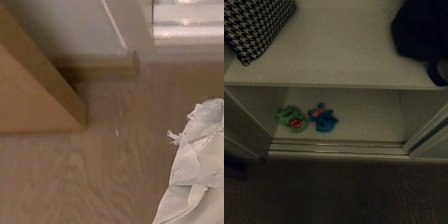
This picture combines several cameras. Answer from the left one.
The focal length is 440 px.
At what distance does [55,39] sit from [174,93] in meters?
0.214

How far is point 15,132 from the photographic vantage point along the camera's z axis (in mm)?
766

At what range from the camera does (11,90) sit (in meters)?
0.599

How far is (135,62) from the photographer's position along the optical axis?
2.472ft

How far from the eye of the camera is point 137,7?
623 mm

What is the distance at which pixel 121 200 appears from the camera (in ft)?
2.305

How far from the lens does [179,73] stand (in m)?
0.759

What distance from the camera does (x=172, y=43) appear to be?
72.5 centimetres

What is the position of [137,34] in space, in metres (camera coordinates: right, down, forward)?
(0.043, -0.122, 0.697)

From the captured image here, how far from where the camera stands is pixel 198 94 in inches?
28.62

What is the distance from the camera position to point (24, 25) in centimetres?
66.4

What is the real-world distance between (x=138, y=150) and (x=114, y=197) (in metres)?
0.087

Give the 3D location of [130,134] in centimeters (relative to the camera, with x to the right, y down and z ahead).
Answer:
(3.3, 3.9, 74.0)

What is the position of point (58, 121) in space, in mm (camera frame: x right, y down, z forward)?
(-81, 17, 709)
